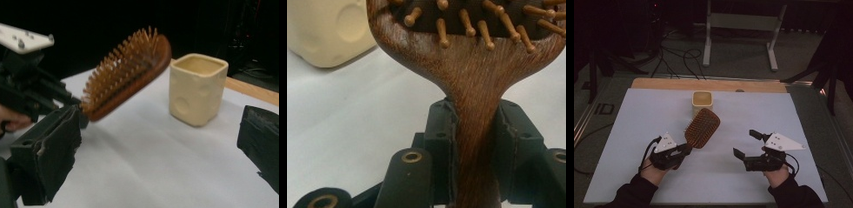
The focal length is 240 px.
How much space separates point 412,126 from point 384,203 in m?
0.146

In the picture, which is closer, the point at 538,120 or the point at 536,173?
the point at 536,173

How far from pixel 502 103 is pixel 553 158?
3.5cm

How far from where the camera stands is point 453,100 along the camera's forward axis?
92mm

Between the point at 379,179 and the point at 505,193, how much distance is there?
0.114 metres

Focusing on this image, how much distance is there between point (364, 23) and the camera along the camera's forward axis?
9.34 inches

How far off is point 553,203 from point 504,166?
2.1cm

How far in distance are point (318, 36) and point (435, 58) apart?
15.8 centimetres

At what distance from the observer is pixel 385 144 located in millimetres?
189

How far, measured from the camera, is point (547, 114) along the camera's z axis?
20.9 centimetres

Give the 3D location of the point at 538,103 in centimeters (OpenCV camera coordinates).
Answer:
(10.6, -0.1, 21.8)

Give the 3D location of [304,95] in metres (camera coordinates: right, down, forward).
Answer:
(-0.107, -0.007, 0.224)

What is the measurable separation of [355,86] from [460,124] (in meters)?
0.163

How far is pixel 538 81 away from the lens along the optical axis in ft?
0.782

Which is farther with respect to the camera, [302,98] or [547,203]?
[302,98]

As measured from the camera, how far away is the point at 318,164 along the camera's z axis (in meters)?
0.179

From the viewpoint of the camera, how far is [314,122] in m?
0.204

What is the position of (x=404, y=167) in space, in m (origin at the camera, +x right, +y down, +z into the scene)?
(-0.006, 0.018, 0.067)

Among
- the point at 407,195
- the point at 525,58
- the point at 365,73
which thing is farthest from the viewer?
the point at 365,73

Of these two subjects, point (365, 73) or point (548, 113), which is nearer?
point (548, 113)

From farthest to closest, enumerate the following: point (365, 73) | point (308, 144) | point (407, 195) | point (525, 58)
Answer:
1. point (365, 73)
2. point (308, 144)
3. point (525, 58)
4. point (407, 195)

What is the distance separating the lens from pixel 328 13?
0.205 meters

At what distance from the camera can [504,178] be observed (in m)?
0.077
